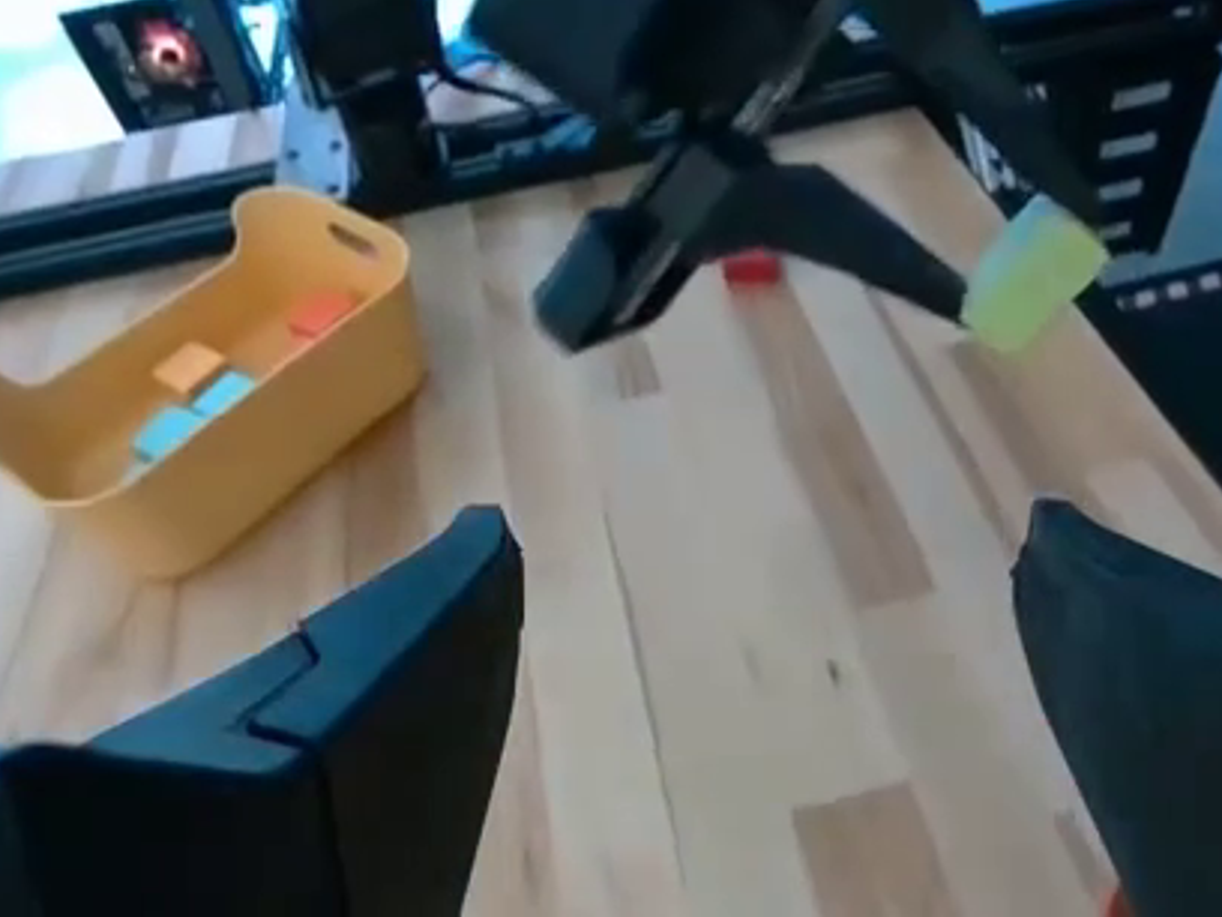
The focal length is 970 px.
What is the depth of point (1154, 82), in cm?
69.9
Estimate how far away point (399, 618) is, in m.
0.076
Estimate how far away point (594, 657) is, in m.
0.410
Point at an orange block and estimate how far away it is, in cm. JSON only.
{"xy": [184, 373], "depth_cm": 51.3}
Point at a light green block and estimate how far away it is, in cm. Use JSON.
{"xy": [1043, 259], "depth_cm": 19.4}
